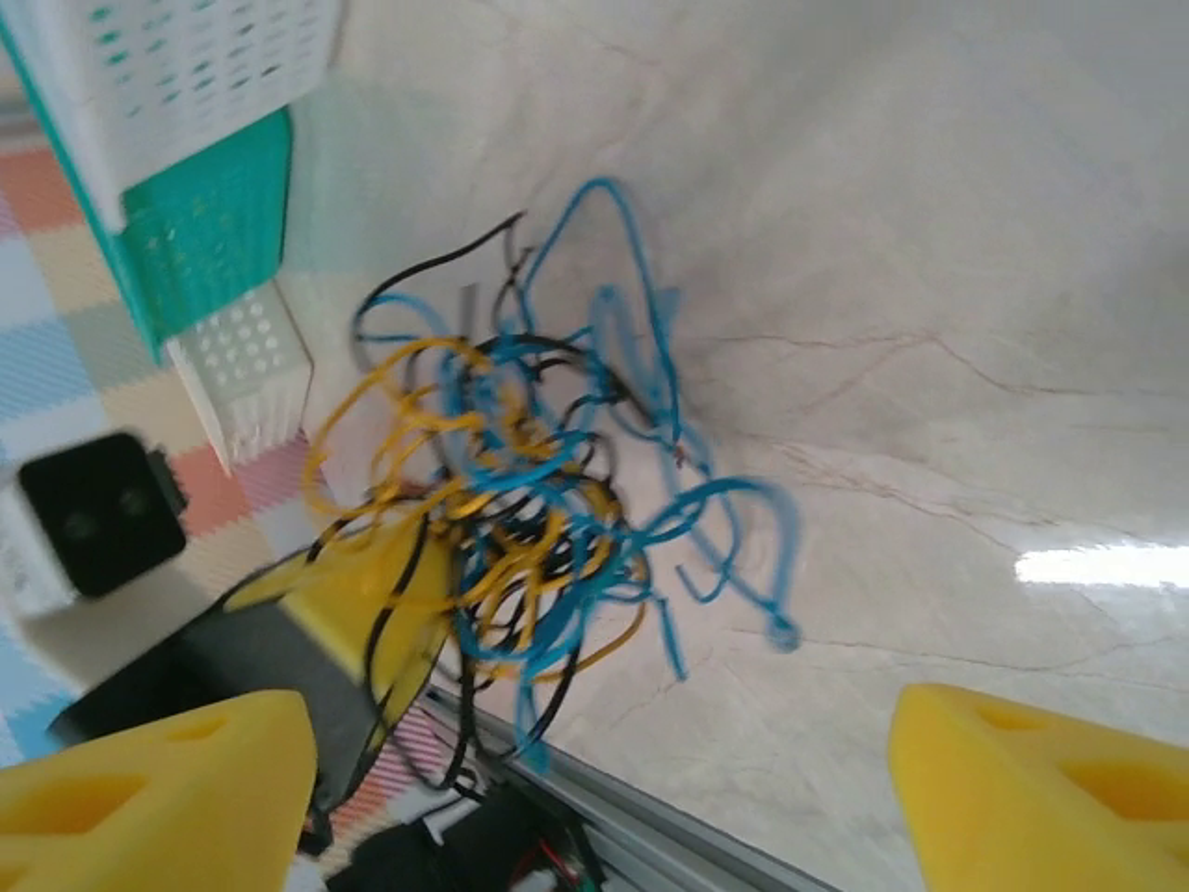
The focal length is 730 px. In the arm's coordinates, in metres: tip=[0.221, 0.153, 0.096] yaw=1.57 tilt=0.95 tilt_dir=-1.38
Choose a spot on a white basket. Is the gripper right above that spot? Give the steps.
White basket: pixel (145, 82)
Where the gripper would land: (980, 472)
Offset right in the image ≈ -0.238 m
Offset up in the image ≈ 0.049 m
Image right, in the arm's axes = (cos(yaw), sin(yaw)) = (cos(1.57), sin(1.57)) = (0.001, 1.000)
Image up, in the arm's axes = (-sin(yaw), cos(yaw)) = (-1.000, 0.001)
Move = offset right × image right + offset up × image up = -0.238 × (0.001, 1.000) + 0.049 × (-1.000, 0.001) = (-0.049, -0.238) m
Target = tip + move = (0.221, 0.153) + (-0.049, -0.238) = (0.172, -0.085) m
Length of the move = √((-0.049)² + (-0.238)²) = 0.243 m
Lined up (within 0.02 m)? 0.243 ≥ 0.02, so no
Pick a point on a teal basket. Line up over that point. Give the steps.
Teal basket: pixel (199, 240)
Where the gripper would land: (980, 472)
Offset right in the image ≈ -0.410 m
Offset up in the image ≈ -0.052 m, after correcting for the viewing angle (in raw pixels, the point is above the landing spot)
Image right, in the arm's axes = (cos(yaw), sin(yaw)) = (cos(1.57), sin(1.57)) = (0.001, 1.000)
Image up, in the arm's axes = (-sin(yaw), cos(yaw)) = (-1.000, 0.001)
Move = offset right × image right + offset up × image up = -0.410 × (0.001, 1.000) + (-0.052) × (-1.000, 0.001) = (0.052, -0.410) m
Target = tip + move = (0.221, 0.153) + (0.052, -0.410) = (0.273, -0.257) m
Length of the move = √(0.052² + (-0.410)²) = 0.413 m
Lined up before moving (within 0.02 m)? 0.413 ≥ 0.02, so no
